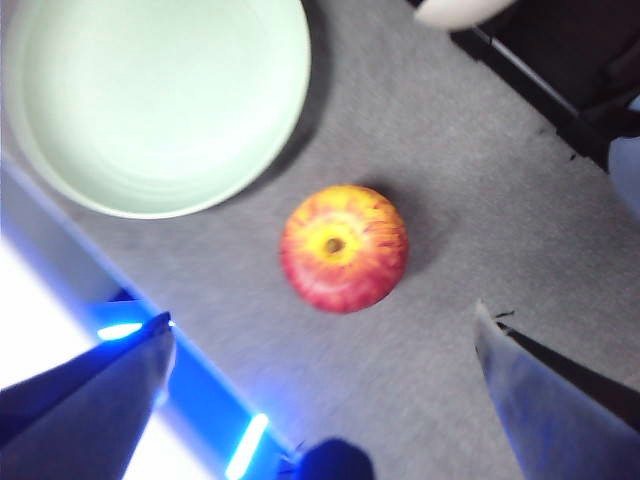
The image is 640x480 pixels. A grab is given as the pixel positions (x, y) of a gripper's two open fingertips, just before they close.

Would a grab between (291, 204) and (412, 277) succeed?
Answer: Yes

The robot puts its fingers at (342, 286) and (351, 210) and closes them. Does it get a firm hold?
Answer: No

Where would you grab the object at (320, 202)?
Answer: [[339, 325], [353, 172]]

